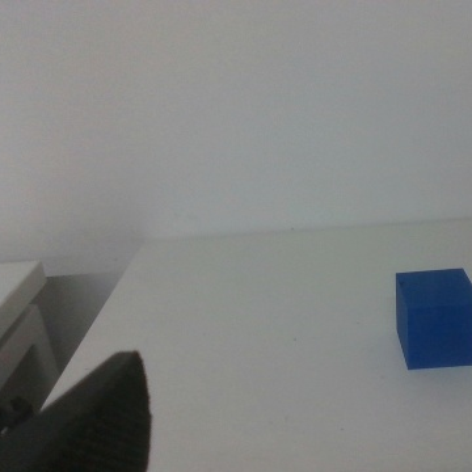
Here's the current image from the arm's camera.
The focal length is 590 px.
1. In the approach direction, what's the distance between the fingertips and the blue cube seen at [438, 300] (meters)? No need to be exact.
About 0.27 m along the axis.
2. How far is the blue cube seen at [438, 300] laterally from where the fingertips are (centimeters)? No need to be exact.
Estimate: 8 cm to the right.
